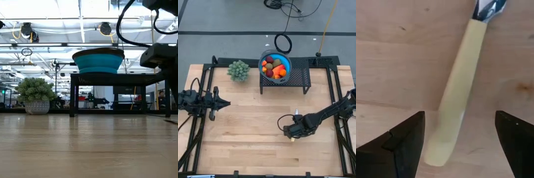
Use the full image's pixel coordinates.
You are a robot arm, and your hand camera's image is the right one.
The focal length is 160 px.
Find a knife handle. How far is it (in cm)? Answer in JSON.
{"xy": [455, 99], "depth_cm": 11.0}
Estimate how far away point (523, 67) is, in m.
0.101
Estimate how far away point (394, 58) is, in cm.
11.4
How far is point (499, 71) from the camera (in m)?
0.105
